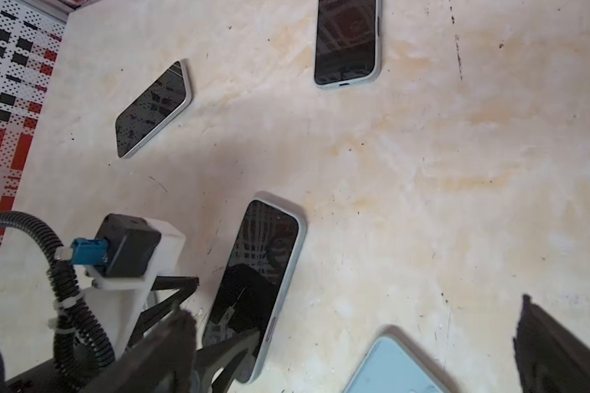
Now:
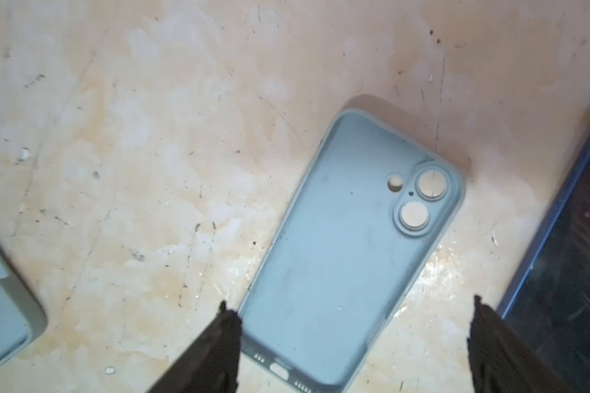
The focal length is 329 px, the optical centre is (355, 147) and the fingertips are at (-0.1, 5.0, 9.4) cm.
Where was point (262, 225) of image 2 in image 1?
out of view
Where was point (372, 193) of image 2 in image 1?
out of view
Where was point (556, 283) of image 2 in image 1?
out of view
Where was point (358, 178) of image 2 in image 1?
[388, 387]
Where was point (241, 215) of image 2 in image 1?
[310, 392]
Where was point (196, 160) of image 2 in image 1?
[291, 343]
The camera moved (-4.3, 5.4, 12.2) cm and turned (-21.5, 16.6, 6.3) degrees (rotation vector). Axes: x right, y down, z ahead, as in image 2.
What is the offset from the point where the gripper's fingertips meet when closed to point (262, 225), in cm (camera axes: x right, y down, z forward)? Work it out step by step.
In image 1: out of view, so can't triangulate
Depth by eye: about 18.7 cm
Right of the camera: about -5.3 cm
Down from the camera: about 4.2 cm
From the fingertips = (right, down, depth) - fingertips = (-5.3, 4.2, 18.7) - (-0.1, 5.0, 9.4) = (-5.2, -0.8, 9.3) cm
Would closing now pinch that exact spot? no
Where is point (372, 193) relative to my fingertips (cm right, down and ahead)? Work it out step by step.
In image 1: out of view, so can't triangulate
Depth by eye: about 17.4 cm
Right of the camera = (x - centre x) * depth / focal length = (372 - 355) * 17.4 / 329 = 0.9 cm
Down from the camera = (y - centre y) * depth / focal length = (193 - 147) * 17.4 / 329 = 2.4 cm
From the fingertips = (right, down, depth) - fingertips = (0.9, 2.4, 17.4) - (-0.1, 5.0, 9.4) = (1.0, -2.6, 8.0) cm
Would closing now pinch that exact spot? no
